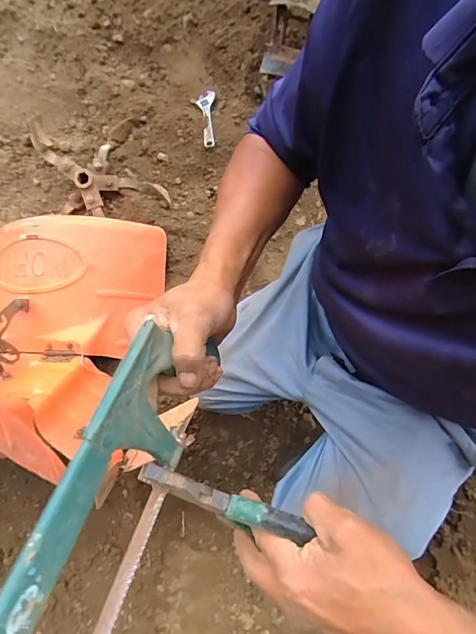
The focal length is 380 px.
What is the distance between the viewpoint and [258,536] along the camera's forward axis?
11.81 inches

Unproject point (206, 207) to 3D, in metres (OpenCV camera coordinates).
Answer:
(-0.074, -0.256, 0.882)

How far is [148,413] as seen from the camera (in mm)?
277

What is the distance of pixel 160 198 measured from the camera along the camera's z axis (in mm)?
916

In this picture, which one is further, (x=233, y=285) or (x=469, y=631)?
(x=233, y=285)

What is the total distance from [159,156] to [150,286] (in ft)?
1.077

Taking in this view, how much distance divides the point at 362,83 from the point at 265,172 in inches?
6.25

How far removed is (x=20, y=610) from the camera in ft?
0.619

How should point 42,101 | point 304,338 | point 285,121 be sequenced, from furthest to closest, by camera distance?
point 42,101
point 304,338
point 285,121

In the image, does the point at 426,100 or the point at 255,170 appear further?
the point at 255,170

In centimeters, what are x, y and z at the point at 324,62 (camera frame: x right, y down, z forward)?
(6.8, -19.9, 29.4)

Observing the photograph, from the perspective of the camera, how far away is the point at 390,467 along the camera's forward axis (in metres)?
0.472

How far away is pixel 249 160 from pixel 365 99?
0.565ft

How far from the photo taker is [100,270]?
2.525ft

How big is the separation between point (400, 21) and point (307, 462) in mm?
519

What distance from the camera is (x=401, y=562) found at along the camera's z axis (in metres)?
0.250

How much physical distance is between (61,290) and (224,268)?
0.518m

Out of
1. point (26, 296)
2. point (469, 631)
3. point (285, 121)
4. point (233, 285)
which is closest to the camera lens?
point (469, 631)

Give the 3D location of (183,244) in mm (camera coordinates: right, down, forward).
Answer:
(-124, -163, 854)

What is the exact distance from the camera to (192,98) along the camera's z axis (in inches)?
38.52

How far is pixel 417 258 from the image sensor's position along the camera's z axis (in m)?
0.292

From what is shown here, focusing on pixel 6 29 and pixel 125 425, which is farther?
pixel 6 29

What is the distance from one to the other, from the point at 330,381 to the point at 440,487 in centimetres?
19.0
